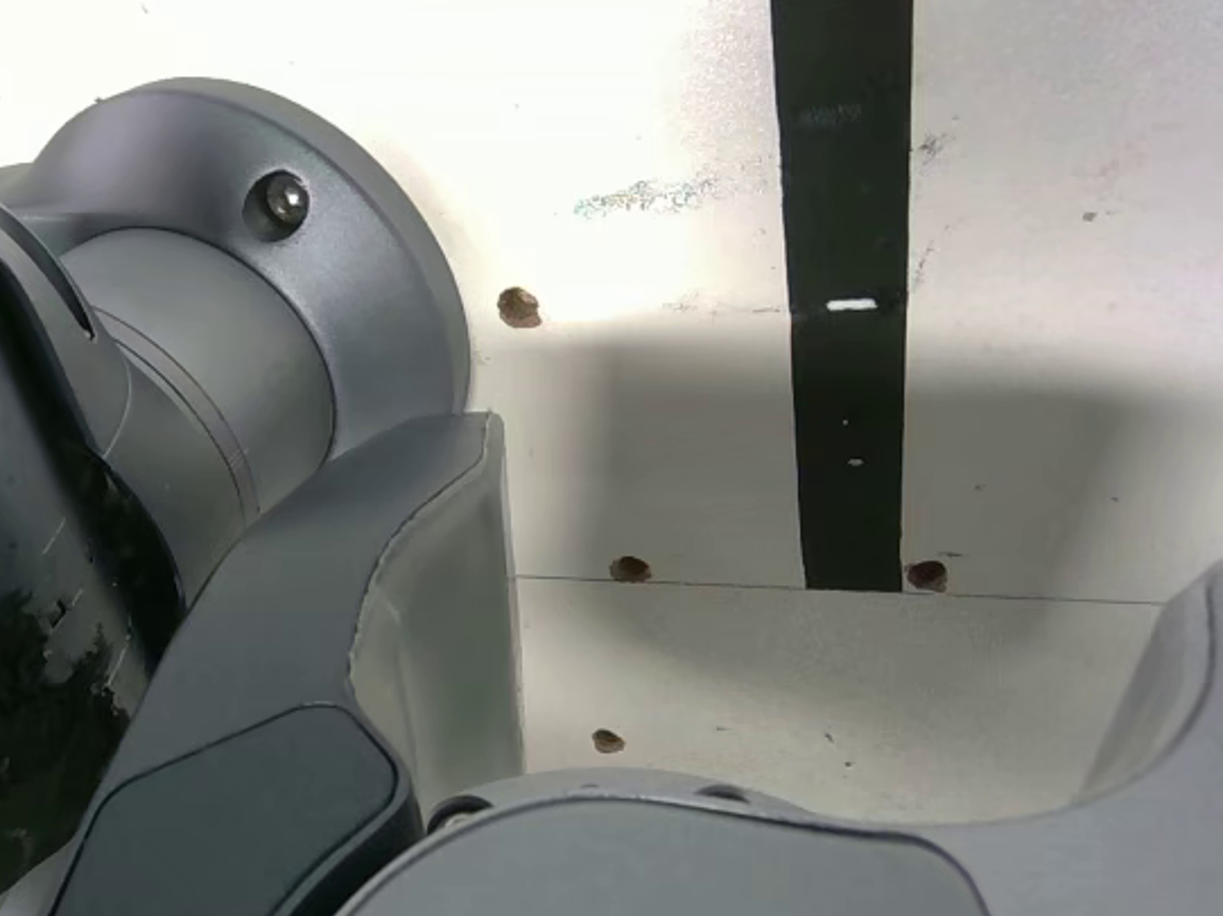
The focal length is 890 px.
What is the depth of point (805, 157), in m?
0.15
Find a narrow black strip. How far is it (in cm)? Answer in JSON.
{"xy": [844, 277], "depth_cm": 15.6}
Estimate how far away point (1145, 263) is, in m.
0.14
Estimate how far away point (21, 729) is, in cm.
11.3
